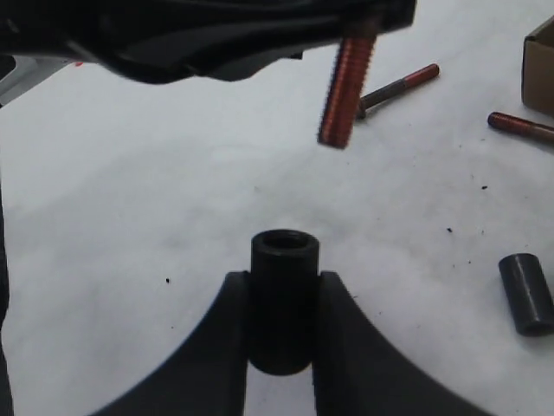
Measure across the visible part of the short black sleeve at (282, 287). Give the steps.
True size ≈ 3.7 cm
Edge pixels: (281, 374), (284, 230)
Size in the image = √((284 − 281)² + (374 − 230)²) = 144 px
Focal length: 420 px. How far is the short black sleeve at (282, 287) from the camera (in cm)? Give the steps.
Depth = focal length × true size ÷ size in the image = 420 × 3.7 ÷ 144 = 10.8 cm
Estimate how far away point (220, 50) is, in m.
0.124
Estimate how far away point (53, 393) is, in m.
0.261
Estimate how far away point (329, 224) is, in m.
0.273
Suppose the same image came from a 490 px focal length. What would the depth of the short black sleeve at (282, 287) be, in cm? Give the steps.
Depth = focal length × true size ÷ size in the image = 490 × 3.7 ÷ 144 = 12.6 cm
